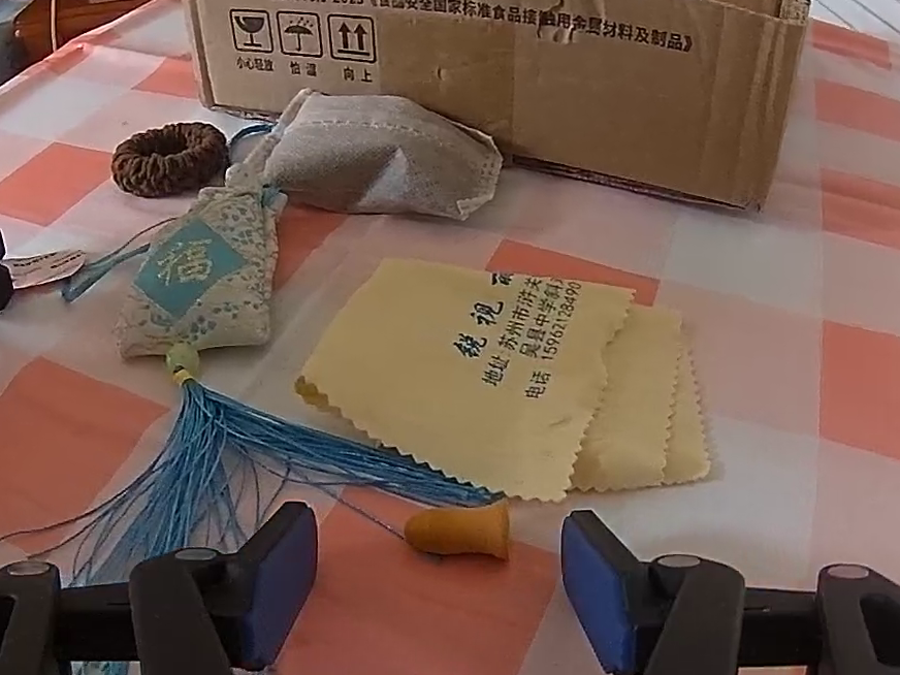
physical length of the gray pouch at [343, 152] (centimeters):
9.1
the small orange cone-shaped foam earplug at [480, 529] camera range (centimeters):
16.4
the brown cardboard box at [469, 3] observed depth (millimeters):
256
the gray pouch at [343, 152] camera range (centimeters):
26.2
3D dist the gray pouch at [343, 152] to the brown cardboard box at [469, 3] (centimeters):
7.0
